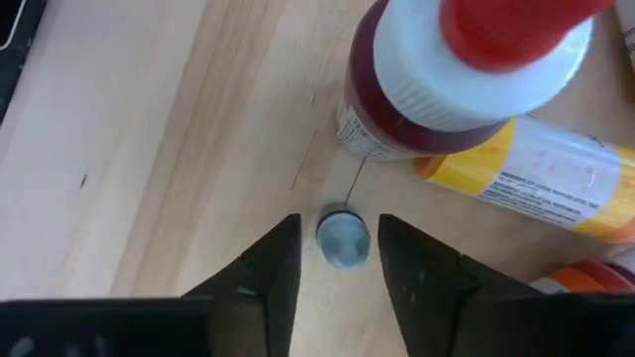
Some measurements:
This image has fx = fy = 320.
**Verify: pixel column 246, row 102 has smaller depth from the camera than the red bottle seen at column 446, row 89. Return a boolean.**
false

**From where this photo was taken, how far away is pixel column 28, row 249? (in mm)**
about 139 millimeters

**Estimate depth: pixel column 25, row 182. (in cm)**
about 13.8 centimeters

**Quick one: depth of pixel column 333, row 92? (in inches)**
about 5.3 inches

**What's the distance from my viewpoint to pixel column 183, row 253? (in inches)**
about 5.4 inches

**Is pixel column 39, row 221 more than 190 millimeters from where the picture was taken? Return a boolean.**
false

